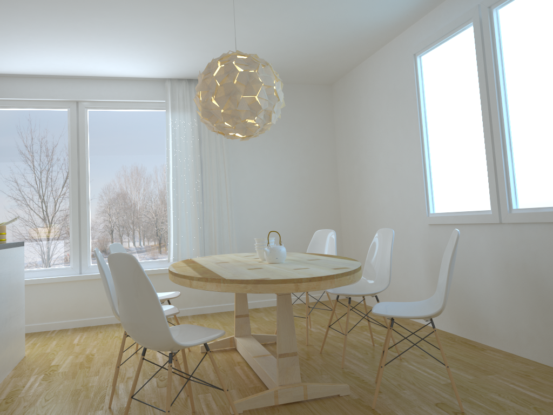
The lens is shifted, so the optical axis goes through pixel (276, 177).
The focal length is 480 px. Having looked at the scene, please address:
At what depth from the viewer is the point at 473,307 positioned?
3.67 m

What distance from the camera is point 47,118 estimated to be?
528cm

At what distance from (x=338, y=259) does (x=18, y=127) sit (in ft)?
13.0

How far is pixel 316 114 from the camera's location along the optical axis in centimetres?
607

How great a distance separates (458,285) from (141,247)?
3.38 m

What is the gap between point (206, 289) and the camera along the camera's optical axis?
2513mm

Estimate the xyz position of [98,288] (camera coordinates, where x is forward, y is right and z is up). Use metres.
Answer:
(5.16, -1.93, -1.20)

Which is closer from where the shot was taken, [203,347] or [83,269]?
[203,347]

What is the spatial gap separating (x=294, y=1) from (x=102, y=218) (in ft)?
10.5

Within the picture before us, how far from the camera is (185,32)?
4.23 m

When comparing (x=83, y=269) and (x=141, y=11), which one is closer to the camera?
(x=141, y=11)

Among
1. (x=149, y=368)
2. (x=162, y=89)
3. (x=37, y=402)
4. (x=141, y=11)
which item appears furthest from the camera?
(x=162, y=89)

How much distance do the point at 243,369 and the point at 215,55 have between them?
9.88ft

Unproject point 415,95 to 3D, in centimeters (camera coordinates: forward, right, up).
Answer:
(426, 123, 73)

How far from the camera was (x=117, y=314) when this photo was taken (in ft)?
9.08

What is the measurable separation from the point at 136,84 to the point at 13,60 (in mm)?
1275

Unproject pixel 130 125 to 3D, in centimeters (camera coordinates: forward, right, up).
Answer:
(552, -168, 60)

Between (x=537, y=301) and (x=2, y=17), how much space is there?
4.39 meters

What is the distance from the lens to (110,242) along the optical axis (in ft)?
17.5

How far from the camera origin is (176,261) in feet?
17.4

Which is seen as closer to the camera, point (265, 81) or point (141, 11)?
point (265, 81)

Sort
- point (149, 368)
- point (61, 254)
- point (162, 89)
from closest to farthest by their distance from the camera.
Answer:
1. point (149, 368)
2. point (61, 254)
3. point (162, 89)

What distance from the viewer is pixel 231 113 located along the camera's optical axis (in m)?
3.17
